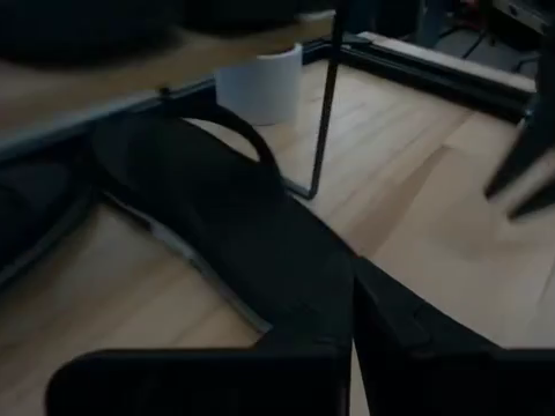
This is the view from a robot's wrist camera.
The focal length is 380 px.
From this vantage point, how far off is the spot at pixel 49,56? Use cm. about 13.8 centimeters
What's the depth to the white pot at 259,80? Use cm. about 38.4 centimeters
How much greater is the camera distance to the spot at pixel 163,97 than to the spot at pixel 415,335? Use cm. about 34.4 centimeters
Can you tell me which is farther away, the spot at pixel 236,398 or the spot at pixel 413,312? the spot at pixel 413,312
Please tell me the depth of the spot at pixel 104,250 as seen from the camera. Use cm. about 26.9 centimeters
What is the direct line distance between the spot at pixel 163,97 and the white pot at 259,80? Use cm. about 10.3 centimeters
